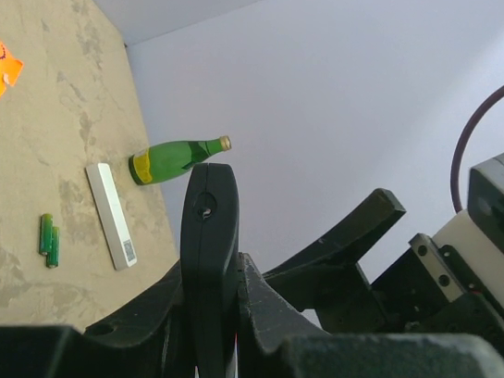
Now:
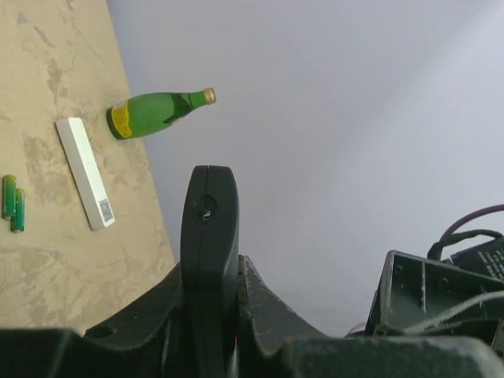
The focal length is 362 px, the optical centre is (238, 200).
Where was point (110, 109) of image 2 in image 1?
[132, 157]
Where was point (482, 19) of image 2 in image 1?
[475, 70]
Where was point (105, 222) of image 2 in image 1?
[129, 262]
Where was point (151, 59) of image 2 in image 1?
[168, 112]
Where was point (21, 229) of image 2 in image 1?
[56, 264]
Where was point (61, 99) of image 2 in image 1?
[90, 147]
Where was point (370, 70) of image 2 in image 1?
[374, 118]
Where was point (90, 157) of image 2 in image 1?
[115, 199]
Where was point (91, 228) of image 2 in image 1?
[114, 268]
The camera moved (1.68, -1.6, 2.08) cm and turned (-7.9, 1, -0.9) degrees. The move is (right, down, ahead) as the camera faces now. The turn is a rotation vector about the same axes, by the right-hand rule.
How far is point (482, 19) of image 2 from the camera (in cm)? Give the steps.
In image 1: (475, 70)
Lens distortion: small
With the camera's turn undone = (475, 70) rotated by (7.9, -1, 0.9) degrees = (483, 16)
Parallax in y = 16 - 19 = -3 px, too small to triangulate
Depth by eye ≈ 72.9 cm
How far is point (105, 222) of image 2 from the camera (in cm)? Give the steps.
In image 1: (129, 262)
Lens distortion: small
With the camera's turn undone = (129, 262) rotated by (7.9, -1, 0.9) degrees = (123, 210)
Parallax in x = 123 - 105 = 18 px
Pixels from centre = 123 - 238 = -115 px
Depth = (focal length * move right - pixels from centre * move ahead) / parallax = (362 * 1.68 - (-115) * 2.08) / 18 = (608.16 - (-239.2)) / 18 = 847.36 / 18 = 47.1 cm
